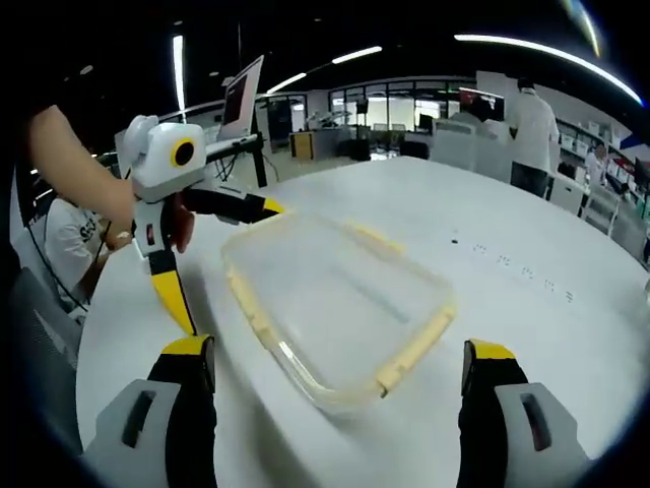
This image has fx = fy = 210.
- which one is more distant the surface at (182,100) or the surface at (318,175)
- The surface at (182,100)
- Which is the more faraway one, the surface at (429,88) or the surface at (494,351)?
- The surface at (429,88)
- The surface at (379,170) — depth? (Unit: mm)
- Around 670 mm
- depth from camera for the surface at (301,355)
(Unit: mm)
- Around 161 mm
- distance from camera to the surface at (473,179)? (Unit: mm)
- Around 602 mm
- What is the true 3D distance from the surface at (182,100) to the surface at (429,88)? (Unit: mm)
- Around 6193 mm
